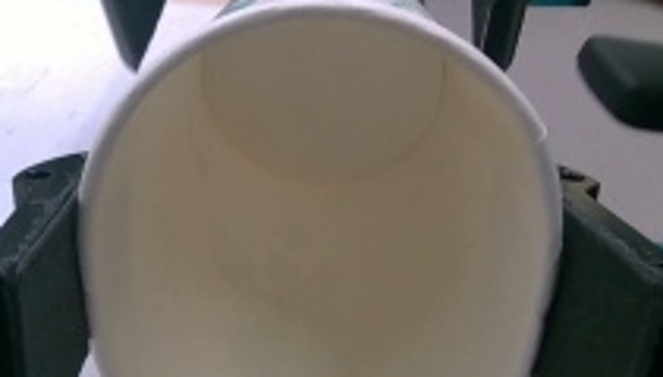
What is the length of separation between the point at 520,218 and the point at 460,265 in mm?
14

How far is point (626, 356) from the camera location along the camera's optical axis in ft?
0.261

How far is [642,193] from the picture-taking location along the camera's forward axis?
4.644 ft

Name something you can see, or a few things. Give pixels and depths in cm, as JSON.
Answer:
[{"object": "cup", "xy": [309, 274], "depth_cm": 12.4}]

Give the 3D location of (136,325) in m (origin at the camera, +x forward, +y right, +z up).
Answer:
(0.094, -0.028, -0.019)

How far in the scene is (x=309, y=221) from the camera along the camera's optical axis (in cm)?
12.9

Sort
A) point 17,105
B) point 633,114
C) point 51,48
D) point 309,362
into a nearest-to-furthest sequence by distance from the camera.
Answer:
point 309,362 → point 17,105 → point 633,114 → point 51,48

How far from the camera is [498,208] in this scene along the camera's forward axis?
100 mm

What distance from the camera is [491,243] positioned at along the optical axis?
10.1 cm

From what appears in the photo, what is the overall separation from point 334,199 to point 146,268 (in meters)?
0.044

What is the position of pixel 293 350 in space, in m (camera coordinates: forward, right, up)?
(0.115, -0.007, -0.027)

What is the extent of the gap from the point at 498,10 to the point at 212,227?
0.071 m

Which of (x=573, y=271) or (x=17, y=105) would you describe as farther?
(x=17, y=105)

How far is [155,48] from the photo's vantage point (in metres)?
0.420

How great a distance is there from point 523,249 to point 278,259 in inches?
1.79

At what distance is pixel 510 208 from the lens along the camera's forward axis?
98mm

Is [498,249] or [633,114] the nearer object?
[498,249]

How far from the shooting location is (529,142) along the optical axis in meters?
0.092
